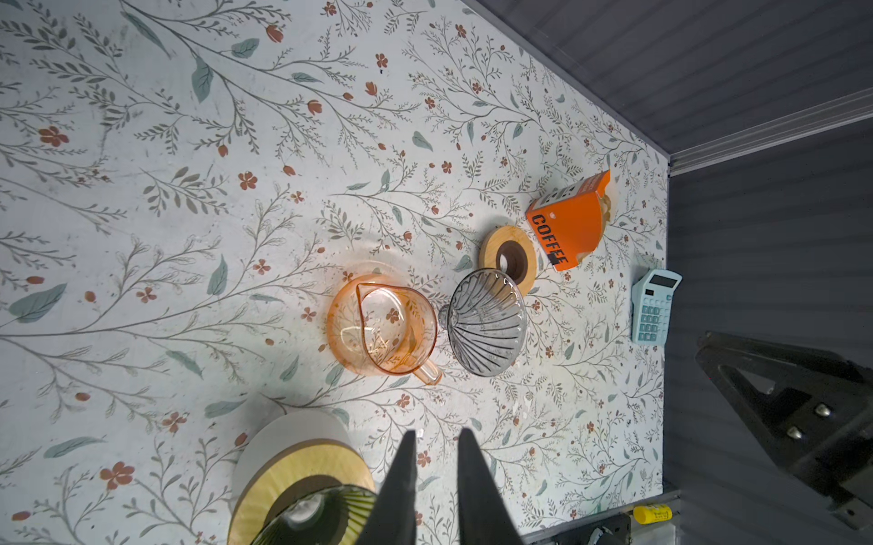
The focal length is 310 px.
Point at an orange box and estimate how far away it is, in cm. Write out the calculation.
Position in the image: (568, 216)
Edge pixels: (565, 187), (595, 248)
Span in pixels = √((595 - 565)² + (248 - 187)²) = 68 px
Physical span ≈ 9.2 cm
Distance = focal length × physical span / span in pixels = 310 × 9.2 / 68 = 41.9 cm
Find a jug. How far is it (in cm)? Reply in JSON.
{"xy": [380, 314], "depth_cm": 35.8}
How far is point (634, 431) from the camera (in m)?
0.60
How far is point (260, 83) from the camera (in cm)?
30.9
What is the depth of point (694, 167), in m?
0.77
